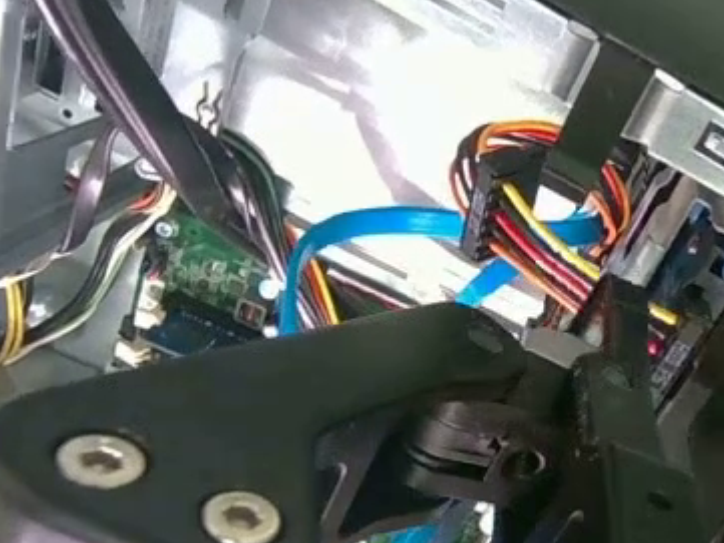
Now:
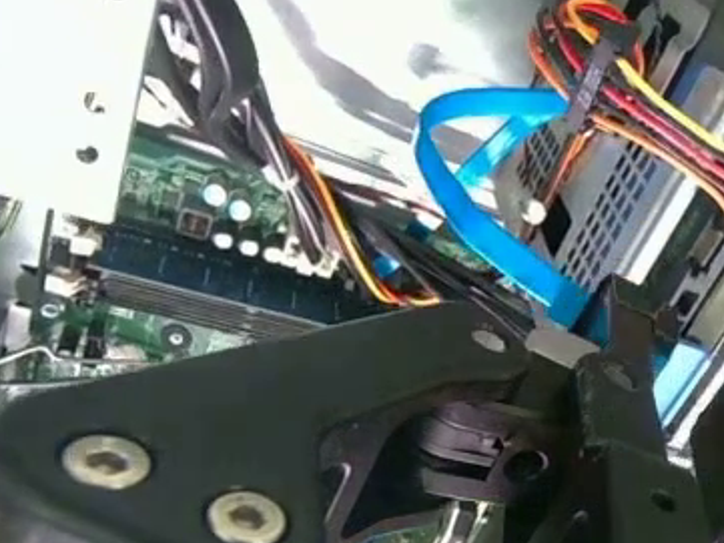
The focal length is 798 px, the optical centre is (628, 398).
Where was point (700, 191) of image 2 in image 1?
hidden
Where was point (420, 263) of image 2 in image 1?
hidden
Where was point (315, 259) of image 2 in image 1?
hidden
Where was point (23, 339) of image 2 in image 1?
hidden
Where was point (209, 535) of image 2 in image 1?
on the gripper
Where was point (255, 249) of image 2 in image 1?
hidden
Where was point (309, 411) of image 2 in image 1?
on the gripper
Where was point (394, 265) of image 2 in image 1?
hidden
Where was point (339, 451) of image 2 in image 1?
on the gripper
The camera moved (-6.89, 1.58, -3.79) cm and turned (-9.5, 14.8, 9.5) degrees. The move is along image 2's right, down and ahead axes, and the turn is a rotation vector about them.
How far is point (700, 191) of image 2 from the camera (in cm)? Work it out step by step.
Same point in image 1: hidden, so can't triangulate
Depth by eye ≈ 20.0 cm
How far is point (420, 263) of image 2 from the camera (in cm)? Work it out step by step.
Same point in image 1: hidden, so can't triangulate
Depth by eye ≈ 27.8 cm
